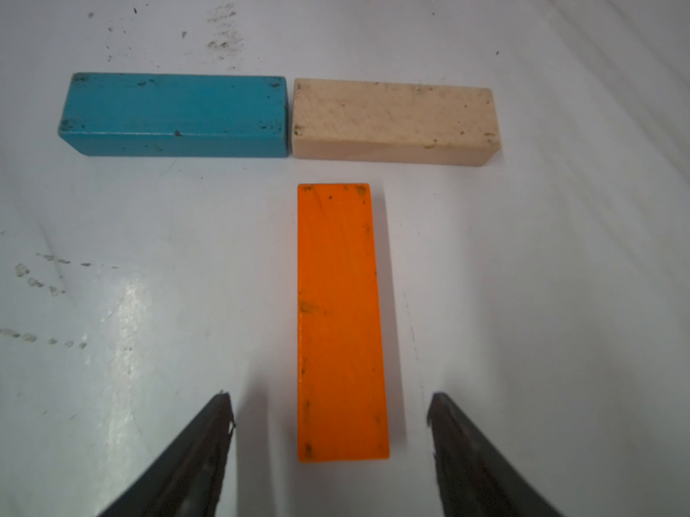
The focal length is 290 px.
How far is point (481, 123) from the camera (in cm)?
12.4
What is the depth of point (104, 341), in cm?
10.7
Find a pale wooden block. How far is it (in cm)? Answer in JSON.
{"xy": [358, 121], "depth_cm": 12.1}
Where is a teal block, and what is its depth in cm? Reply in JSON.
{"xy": [128, 113], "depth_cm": 11.7}
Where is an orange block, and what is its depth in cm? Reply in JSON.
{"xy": [341, 388], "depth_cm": 9.4}
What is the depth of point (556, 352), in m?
0.11
